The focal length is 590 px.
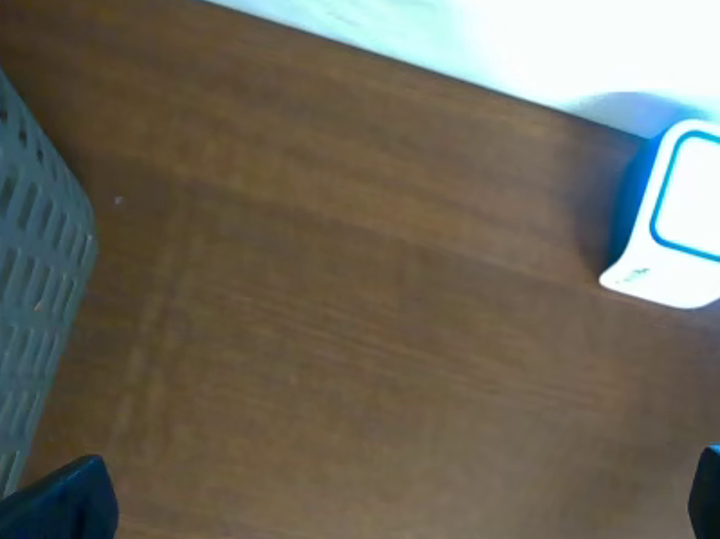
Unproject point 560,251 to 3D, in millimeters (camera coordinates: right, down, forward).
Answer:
(167, -15, 475)

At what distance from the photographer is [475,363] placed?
1.477ft

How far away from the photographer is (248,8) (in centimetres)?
50.1

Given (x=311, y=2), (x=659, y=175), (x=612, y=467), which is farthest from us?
(x=311, y=2)

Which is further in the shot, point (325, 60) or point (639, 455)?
point (325, 60)

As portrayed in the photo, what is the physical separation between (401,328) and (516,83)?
230mm

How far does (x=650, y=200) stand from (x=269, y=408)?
316 mm

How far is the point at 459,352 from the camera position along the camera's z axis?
0.451 meters

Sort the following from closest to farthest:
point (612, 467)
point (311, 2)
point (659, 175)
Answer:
point (659, 175), point (612, 467), point (311, 2)

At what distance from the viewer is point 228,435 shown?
1.405ft

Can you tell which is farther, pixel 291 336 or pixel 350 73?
pixel 350 73

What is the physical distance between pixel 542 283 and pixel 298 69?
0.883 feet

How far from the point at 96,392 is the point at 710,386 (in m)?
0.476

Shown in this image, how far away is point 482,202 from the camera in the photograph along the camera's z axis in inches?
18.91

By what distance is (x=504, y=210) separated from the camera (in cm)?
48.1

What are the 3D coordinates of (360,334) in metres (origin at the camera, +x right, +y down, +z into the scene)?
(0.001, 0.050, 0.450)

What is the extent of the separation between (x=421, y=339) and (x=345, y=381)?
0.066 meters

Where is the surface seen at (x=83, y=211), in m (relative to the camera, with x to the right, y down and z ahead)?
(-0.186, -0.039, 0.412)

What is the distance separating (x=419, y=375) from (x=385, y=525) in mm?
111

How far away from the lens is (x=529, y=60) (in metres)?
0.453

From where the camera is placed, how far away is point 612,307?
467 millimetres

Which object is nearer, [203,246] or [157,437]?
[157,437]

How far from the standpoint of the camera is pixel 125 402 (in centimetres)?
42.9
